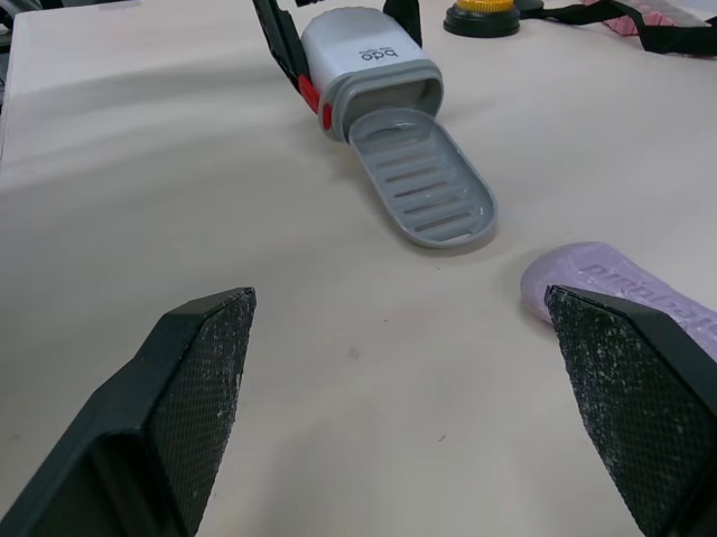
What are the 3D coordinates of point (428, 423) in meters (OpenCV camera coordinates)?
(0.022, 0.051, 0.142)

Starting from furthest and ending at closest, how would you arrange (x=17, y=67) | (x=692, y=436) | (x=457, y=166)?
1. (x=17, y=67)
2. (x=457, y=166)
3. (x=692, y=436)

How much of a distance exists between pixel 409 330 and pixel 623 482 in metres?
0.105

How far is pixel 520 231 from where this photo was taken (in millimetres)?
222

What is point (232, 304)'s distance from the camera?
8.9 centimetres

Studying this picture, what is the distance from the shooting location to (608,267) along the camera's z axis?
0.179m

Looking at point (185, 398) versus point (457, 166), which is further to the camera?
point (457, 166)

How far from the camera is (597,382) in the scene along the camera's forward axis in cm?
8.3

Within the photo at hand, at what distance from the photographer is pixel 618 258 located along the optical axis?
18.4 cm

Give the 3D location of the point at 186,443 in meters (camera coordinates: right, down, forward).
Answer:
(-0.026, 0.026, 0.065)

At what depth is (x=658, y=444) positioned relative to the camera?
0.215ft

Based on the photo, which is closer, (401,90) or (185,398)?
(185,398)

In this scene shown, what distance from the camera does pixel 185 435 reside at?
65 millimetres

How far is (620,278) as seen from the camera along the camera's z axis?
0.175 m

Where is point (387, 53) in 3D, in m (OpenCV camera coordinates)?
(0.015, -0.122, 0.246)

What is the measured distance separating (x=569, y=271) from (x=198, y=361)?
0.517 ft

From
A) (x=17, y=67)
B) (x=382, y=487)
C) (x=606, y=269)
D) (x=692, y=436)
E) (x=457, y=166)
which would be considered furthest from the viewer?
(x=17, y=67)

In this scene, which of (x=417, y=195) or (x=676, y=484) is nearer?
(x=676, y=484)

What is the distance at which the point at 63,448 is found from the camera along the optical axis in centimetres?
5.5

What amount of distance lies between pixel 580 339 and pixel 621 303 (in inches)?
0.48

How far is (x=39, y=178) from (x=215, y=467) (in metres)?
0.290

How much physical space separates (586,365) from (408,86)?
0.212 meters

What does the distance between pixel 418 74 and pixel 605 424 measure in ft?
0.700
